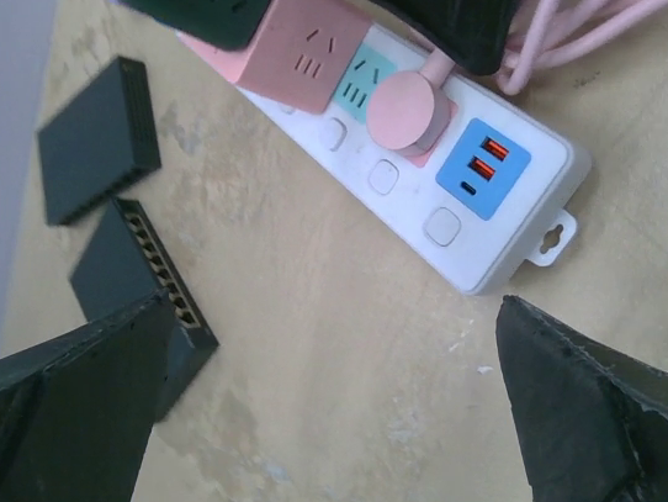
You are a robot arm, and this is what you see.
**which one's closer to the fingertips, the white power strip or the pink power block at (x=292, y=62)?**
the white power strip

**Which direction, right or left, would a robot push the pink power block at (x=292, y=62) to get it to the pink plug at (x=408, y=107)?**
right

**To place the pink plug at the white power strip, would a person move it down or up in the picture?**
down

